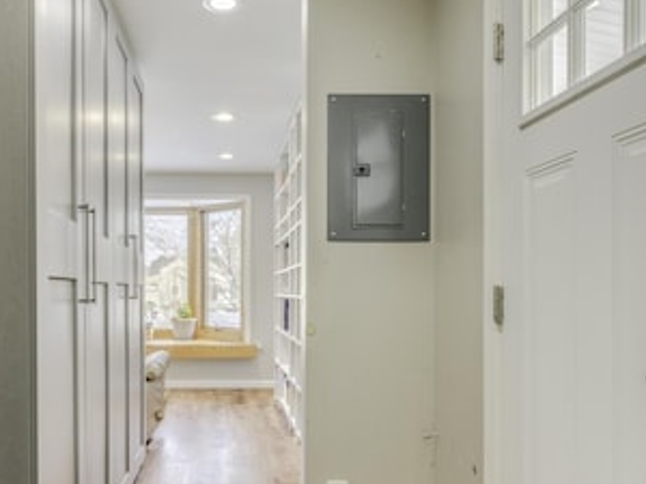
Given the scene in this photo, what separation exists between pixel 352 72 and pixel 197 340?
5.01 meters

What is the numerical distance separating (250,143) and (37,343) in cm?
418

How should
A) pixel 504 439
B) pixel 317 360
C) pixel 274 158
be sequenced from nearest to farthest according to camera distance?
1. pixel 504 439
2. pixel 317 360
3. pixel 274 158

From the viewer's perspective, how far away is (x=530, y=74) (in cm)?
169

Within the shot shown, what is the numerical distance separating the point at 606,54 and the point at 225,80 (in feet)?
8.94

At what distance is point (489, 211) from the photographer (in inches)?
70.9

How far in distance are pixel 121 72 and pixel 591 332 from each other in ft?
7.55

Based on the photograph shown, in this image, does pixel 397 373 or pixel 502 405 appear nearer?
pixel 502 405

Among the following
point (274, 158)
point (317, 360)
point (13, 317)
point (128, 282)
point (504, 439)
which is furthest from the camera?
point (274, 158)

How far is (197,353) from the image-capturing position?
21.1 ft

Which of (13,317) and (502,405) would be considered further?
(502,405)

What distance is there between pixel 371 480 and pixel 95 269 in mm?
1224

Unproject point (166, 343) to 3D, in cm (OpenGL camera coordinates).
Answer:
(-175, -113, -651)

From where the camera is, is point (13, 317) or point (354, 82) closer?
point (13, 317)

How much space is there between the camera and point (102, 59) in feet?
7.71

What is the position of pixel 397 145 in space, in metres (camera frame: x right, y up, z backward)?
(0.24, 0.32, -2.24)

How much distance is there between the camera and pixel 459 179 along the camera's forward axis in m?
2.03

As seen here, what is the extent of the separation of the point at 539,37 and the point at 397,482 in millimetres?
1443

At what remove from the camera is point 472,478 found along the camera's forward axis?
183 cm

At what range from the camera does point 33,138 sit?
55.7 inches

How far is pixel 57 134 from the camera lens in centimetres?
164

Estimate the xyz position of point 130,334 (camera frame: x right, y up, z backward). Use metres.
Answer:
(-0.96, -0.46, -2.87)

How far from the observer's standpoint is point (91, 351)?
1.96 m
